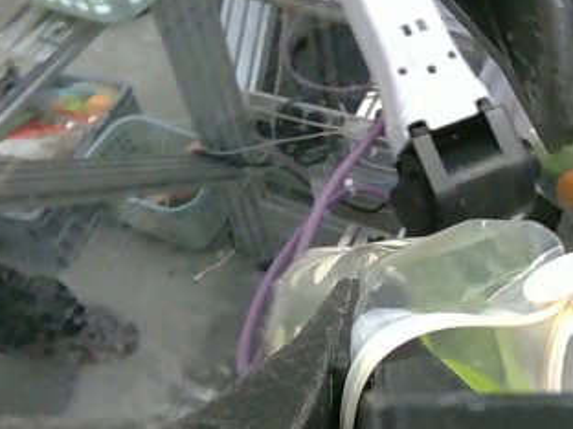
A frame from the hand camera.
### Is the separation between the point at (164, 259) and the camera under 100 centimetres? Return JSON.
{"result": false}

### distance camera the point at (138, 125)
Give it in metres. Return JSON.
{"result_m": 1.62}

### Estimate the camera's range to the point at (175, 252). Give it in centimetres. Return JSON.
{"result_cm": 158}

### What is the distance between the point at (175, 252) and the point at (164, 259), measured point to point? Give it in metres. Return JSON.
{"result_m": 0.03}

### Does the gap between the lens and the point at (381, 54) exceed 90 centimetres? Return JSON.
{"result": false}

